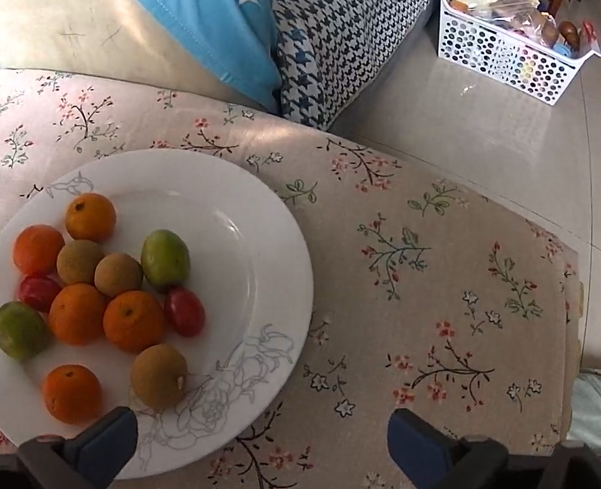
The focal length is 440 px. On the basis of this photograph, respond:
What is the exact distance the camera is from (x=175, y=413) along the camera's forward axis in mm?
189

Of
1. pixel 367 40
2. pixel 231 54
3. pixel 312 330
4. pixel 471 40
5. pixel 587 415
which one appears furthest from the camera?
pixel 471 40

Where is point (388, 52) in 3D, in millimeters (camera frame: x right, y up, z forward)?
(158, 344, 731)

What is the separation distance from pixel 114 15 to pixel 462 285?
0.316m

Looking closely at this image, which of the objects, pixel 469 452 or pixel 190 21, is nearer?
pixel 469 452

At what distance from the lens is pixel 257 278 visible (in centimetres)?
23.4

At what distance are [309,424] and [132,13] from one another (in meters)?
0.306

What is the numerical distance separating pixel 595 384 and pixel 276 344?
52.6 centimetres

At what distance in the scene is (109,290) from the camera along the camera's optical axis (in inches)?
8.24

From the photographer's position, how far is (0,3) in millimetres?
309

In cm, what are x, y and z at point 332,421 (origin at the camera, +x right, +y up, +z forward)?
(1.7, -8.5, 20.3)

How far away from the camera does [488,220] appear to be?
0.280m

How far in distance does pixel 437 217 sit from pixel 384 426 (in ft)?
0.449

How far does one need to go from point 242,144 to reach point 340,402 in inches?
7.20

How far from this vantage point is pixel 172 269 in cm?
21.8

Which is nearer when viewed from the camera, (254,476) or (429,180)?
(254,476)

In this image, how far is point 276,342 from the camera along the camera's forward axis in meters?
0.209

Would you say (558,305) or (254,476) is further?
(558,305)

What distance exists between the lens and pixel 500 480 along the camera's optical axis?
2.88 inches

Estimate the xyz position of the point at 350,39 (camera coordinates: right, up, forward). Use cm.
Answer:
(6.7, 26.3, 52.6)

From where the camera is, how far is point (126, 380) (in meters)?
0.202

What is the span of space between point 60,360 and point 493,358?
0.236 m

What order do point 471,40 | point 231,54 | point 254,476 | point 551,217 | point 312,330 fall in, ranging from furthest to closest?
point 471,40, point 551,217, point 231,54, point 312,330, point 254,476
